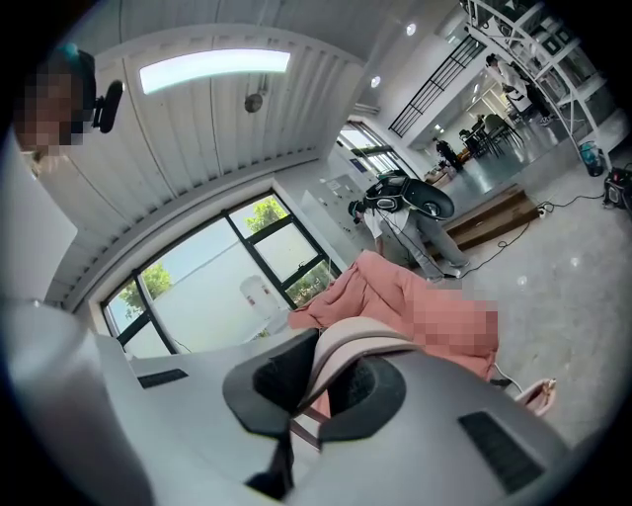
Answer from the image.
Question: Please tell me the depth of the surface at x=249, y=272 as seen from the camera. In cm, please. A rough figure will do.
Answer: 213 cm

Question: Distance of the surface at x=230, y=283 from the lens, in cm? A rough figure will do.
Answer: 200 cm

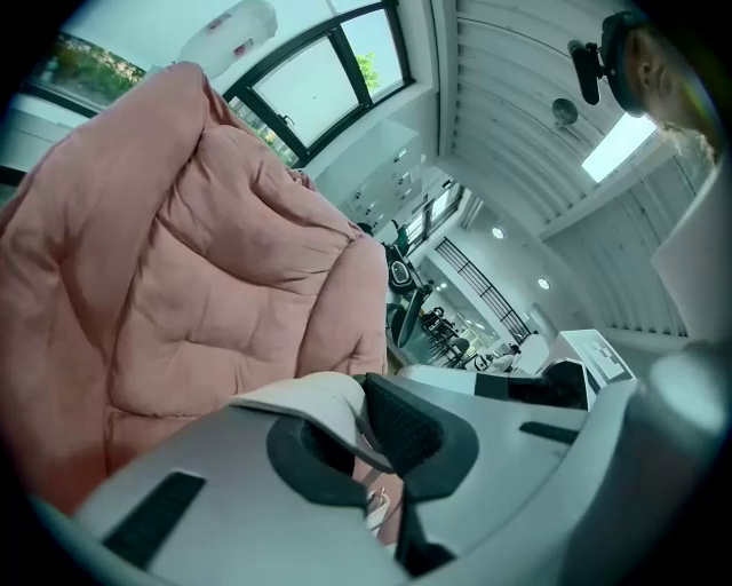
Question: Please tell me the depth of the surface at x=371, y=354 as seen from the camera. In cm, please. A rough figure will do.
Answer: 41 cm

Question: Distance of the surface at x=483, y=192 from the lens, in cm? A rough figure will do.
Answer: 208 cm

